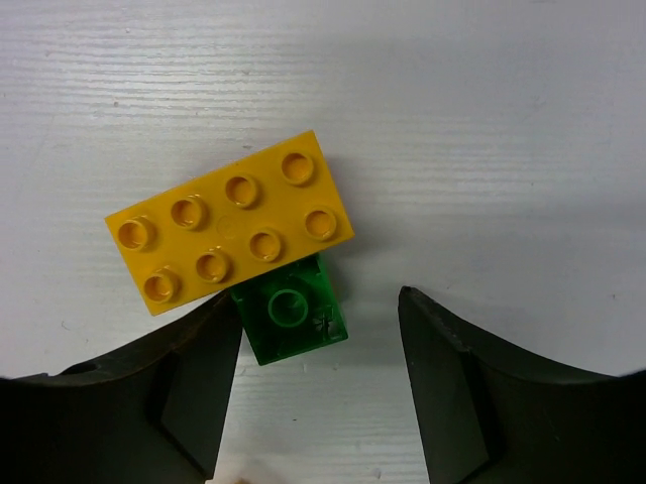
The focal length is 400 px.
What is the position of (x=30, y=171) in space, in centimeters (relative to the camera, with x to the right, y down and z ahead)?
(-10.7, -2.5, 14.5)

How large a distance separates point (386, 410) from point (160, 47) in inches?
6.30

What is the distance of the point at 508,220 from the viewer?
0.145m

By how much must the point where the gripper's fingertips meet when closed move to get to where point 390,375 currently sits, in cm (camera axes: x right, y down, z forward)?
(2.8, 3.3, 0.7)

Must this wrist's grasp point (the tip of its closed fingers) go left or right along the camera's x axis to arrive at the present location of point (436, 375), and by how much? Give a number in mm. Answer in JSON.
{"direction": "right", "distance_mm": 30}

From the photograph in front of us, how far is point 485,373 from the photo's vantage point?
71mm

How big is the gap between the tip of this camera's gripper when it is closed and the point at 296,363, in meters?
0.030

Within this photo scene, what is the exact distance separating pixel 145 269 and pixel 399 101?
0.099 meters

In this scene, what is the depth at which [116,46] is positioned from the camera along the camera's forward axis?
138mm

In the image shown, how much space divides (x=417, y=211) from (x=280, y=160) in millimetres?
63

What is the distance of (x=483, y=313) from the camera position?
15.1 centimetres

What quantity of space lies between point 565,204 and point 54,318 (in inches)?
7.86

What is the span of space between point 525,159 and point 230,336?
12.0 centimetres

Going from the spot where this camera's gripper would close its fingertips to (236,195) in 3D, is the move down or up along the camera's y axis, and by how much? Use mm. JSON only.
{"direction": "up", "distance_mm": 33}

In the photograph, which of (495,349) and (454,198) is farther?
(454,198)

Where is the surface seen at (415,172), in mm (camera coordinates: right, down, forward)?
(34, -24, 143)

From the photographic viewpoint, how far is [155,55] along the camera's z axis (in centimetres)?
13.8

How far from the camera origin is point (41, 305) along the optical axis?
0.154m

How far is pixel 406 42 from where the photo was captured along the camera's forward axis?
0.445 ft

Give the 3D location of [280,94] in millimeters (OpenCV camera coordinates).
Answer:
(-14, -51, 139)

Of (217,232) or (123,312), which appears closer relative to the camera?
(217,232)

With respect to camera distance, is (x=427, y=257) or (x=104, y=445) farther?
(x=427, y=257)

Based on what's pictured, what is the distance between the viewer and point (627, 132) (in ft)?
0.458

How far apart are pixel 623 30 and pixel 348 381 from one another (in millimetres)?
159

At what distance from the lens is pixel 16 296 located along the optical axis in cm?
15.4

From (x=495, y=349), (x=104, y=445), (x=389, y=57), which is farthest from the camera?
(x=389, y=57)

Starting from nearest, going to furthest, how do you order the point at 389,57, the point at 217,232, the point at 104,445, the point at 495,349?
the point at 104,445 → the point at 495,349 → the point at 217,232 → the point at 389,57
